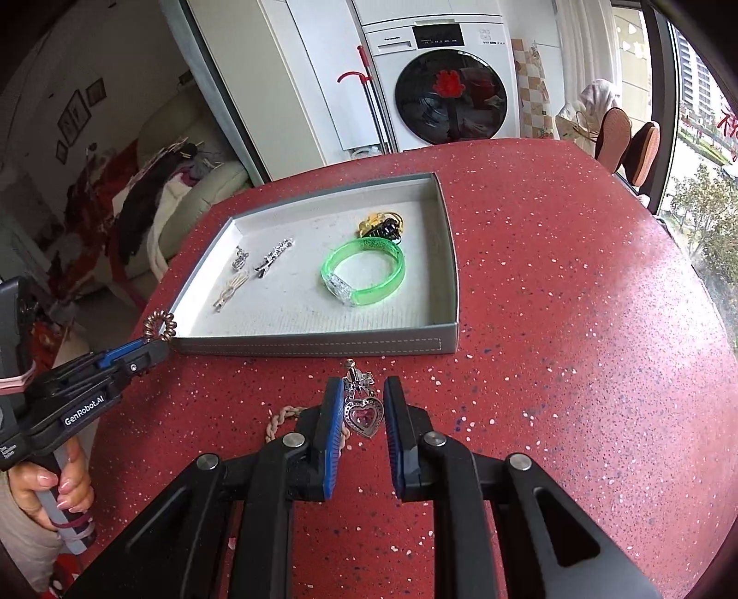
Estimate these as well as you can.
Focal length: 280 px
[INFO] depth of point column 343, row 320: 0.23 meters.
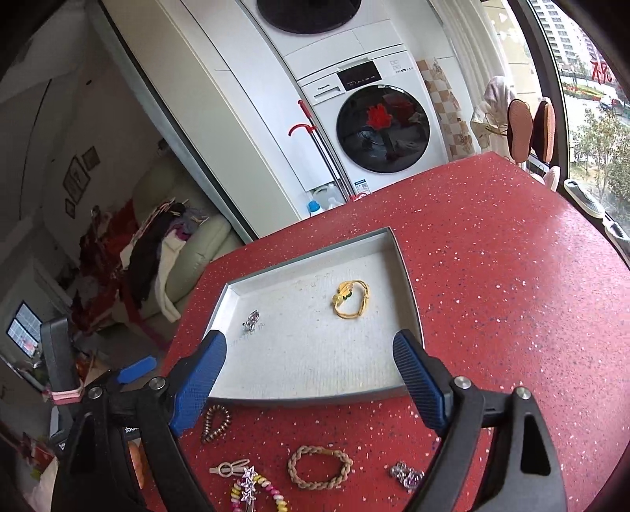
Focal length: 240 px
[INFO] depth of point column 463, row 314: 0.21 meters.
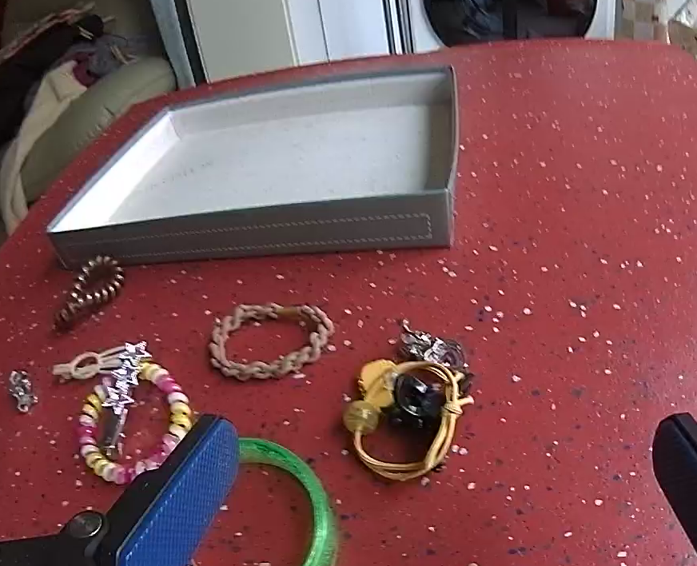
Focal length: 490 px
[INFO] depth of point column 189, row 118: 0.46 meters.
